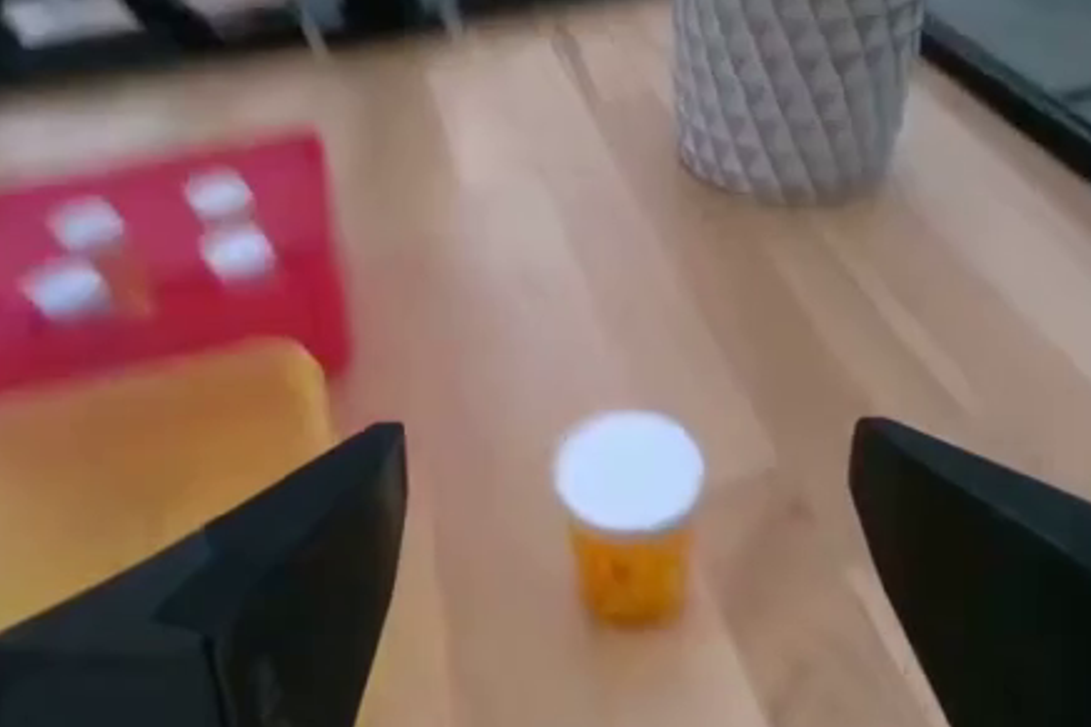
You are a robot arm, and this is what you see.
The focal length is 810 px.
Which way would a fan aimed from the large white cap at (68, 291) at the white bottle cap at (240, 253) push the air, right or left as seen by the camera?
Right.
A puck slides from the white bottle cap at (240, 253) horizontally toward the right border of the image. Will it go over the image's central vertical line?
Yes.
